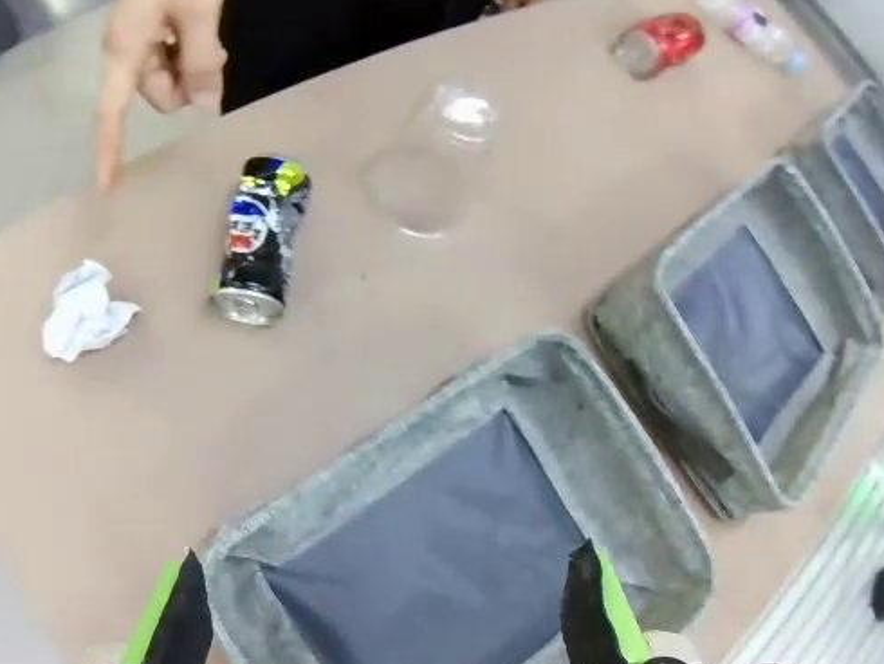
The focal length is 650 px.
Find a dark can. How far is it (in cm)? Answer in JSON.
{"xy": [275, 188], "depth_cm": 42.7}
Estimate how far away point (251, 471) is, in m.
0.42
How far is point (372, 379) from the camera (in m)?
0.45
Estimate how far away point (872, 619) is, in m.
0.66
